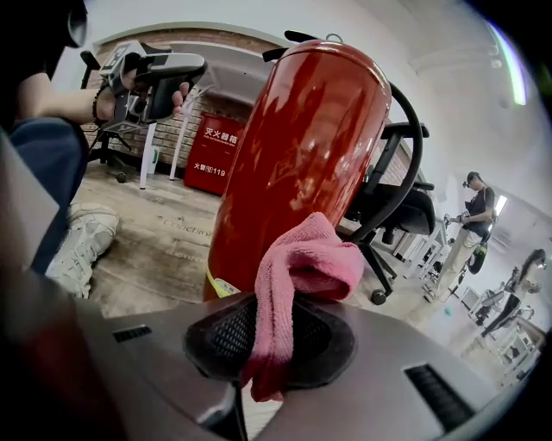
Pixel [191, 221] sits 18.8 in from the camera.
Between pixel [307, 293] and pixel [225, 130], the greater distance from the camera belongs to pixel [225, 130].
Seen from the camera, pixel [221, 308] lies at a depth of 2.7 in.
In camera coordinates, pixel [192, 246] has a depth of 14.3 in.
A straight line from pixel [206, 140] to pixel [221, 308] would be 38.8 in long.
